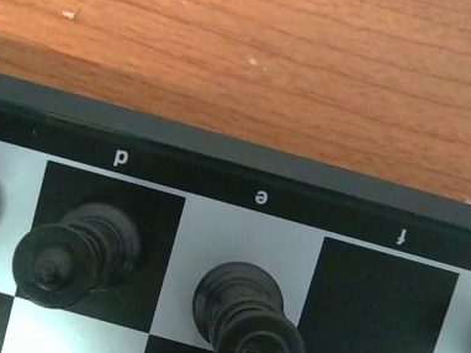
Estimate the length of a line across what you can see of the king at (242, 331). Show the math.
True span ≈ 1.2 cm
Endpoints: (212, 347), (283, 311)
Span in the image = √((283 - 212)² + (347 - 311)²) = 80 px
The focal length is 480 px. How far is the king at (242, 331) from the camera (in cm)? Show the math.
Depth = focal length · true span / span in the image = 480 · 1.2 / 80 = 7.2 cm
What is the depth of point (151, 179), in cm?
10.6
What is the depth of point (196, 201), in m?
0.106
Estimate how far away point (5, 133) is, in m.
0.105
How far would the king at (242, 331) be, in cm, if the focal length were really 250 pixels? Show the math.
Depth = focal length · true span / span in the image = 250 · 1.2 / 80 = 3.8 cm
